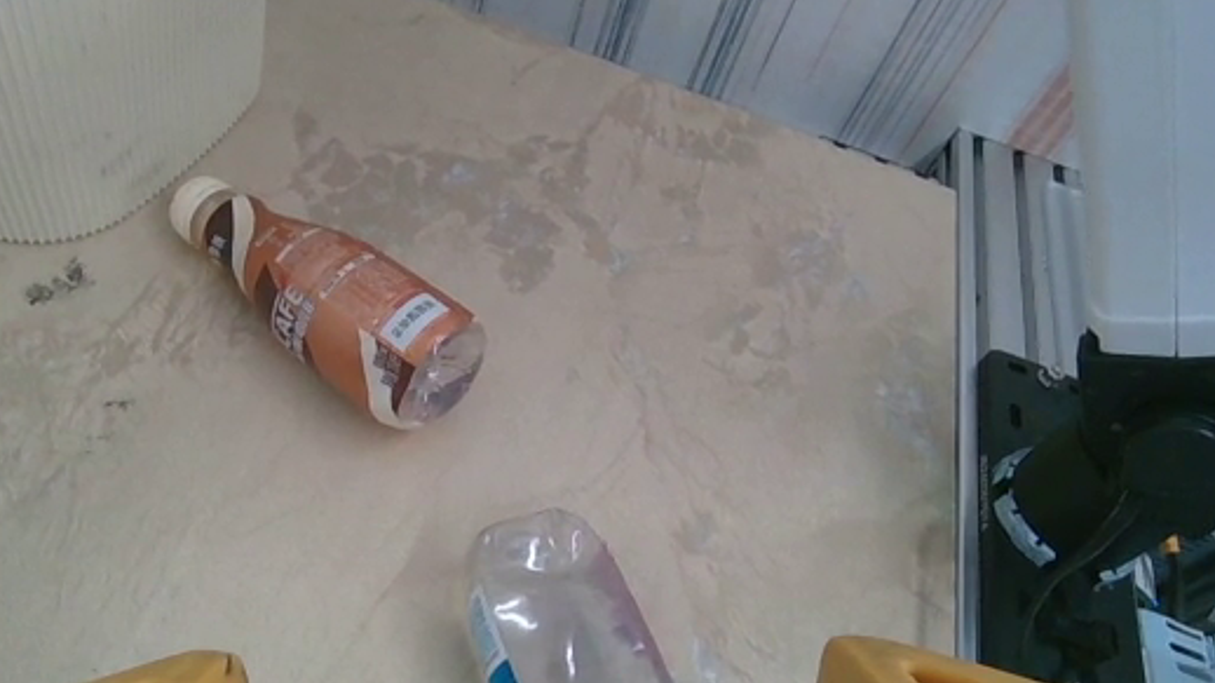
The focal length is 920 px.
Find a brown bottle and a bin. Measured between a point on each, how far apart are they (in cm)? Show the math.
Brown bottle: pixel (343, 310), depth ≈ 37.1 cm
Bin: pixel (15, 3), depth ≈ 31.3 cm
Difference in the image plane ≈ 14.6 cm
Depth difference = 37.1 - 31.3 = 5.8 cm
Distance = √(difference in the image plane² + depth difference²) = √(14.6² + 5.8²) = 15.7 cm
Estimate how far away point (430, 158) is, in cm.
51.9
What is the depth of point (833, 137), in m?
0.679
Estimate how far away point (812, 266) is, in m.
0.527
